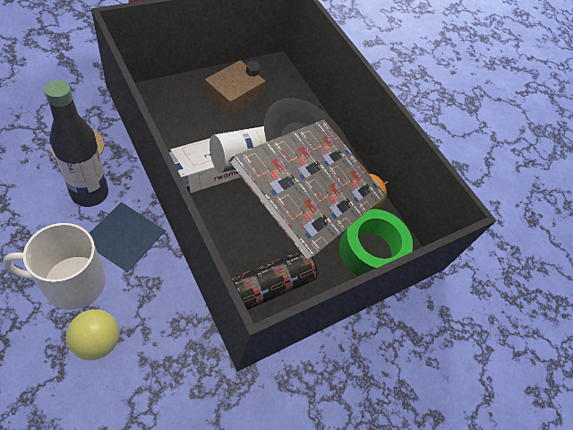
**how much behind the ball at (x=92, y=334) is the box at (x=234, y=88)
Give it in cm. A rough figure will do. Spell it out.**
thirty centimetres

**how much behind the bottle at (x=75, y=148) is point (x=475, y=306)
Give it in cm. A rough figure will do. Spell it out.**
fifteen centimetres

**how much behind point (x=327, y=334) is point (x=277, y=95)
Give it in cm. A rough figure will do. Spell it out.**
twenty-five centimetres

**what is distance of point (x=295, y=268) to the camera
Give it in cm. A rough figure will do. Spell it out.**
seventy-one centimetres

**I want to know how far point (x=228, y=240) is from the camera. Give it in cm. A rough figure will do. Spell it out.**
seventy-eight centimetres

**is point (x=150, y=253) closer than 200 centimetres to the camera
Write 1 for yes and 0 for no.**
1

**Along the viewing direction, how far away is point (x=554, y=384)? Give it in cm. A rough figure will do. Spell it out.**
seventy-five centimetres

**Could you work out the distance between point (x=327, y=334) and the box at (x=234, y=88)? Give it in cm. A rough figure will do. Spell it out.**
forty-nine centimetres

